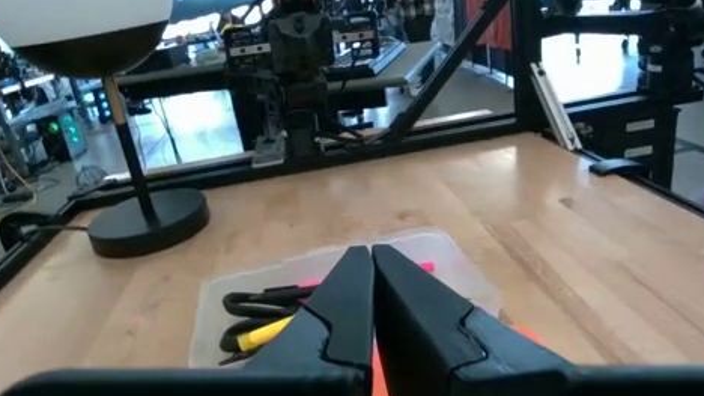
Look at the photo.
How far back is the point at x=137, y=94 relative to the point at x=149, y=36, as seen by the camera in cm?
63.4 cm
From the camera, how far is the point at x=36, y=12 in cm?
45.8 cm
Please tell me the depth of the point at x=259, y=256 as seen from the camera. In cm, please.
52.8 cm
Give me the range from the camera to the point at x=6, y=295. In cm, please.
52.1 cm
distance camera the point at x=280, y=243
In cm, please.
54.8 cm
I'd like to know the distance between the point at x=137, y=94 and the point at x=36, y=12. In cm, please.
73.7 cm
